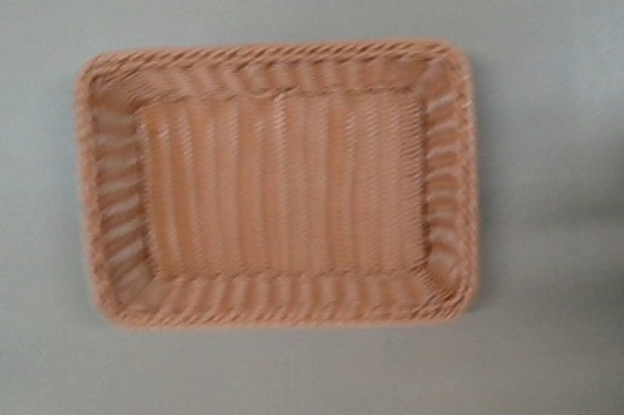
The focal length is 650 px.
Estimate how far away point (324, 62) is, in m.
0.56
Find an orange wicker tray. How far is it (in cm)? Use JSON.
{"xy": [271, 185], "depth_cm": 61.6}
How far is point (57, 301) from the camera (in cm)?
63.9
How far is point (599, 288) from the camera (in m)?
0.62
